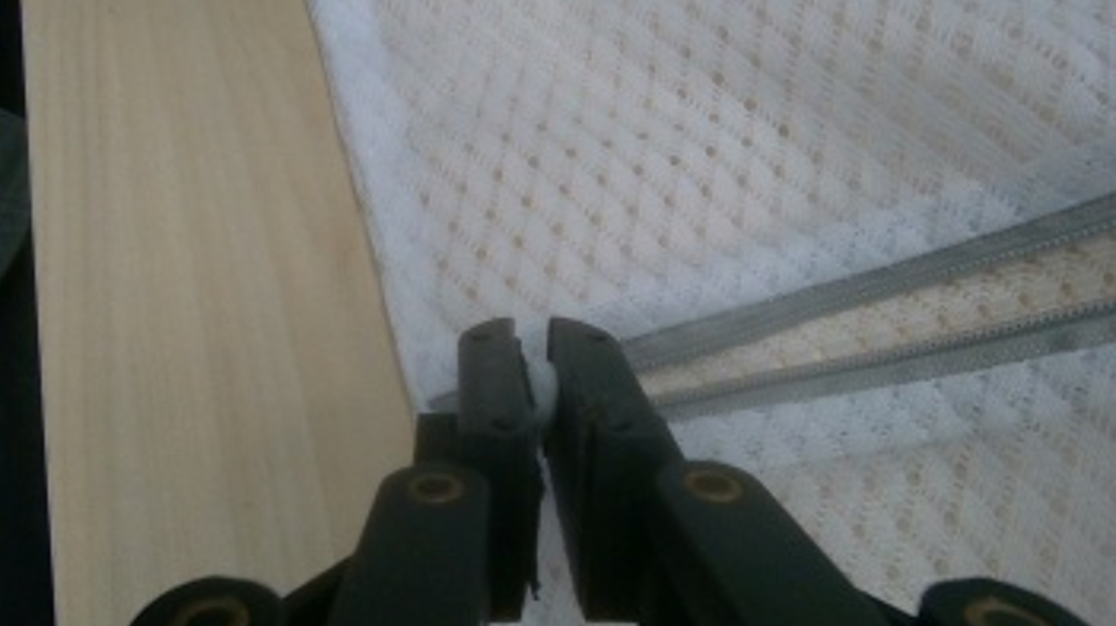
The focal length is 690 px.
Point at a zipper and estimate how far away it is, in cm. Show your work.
Location: (891, 319)
Opposite edges: (883, 268), (918, 380)
Size in the image = √((918 − 883)² + (380 − 268)²) = 117 px
Real size ≈ 1.9 cm
Depth = focal length × real size ÷ size in the image = 690 × 1.9 ÷ 117 = 11.2 cm
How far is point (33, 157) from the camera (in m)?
0.14
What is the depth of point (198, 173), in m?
0.14
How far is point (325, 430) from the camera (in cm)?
12.5
